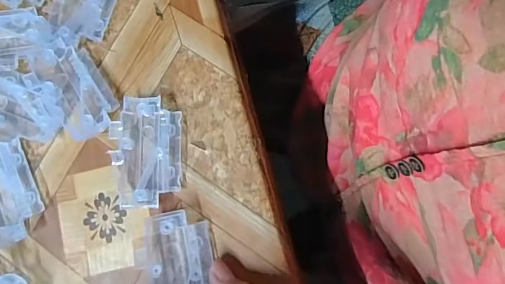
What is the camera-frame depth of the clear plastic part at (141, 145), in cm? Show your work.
Edge pixels: (146, 97), (144, 207)
Actual size across the line of sight ≈ 7.1 cm
Size in the image = sqrt((146 - 144)^2 + (207 - 97)^2) = 110 px
Focal length ≈ 430 px
Depth = focal length * actual size / size in the image = 430 * 7.1 / 110 = 27.8 cm
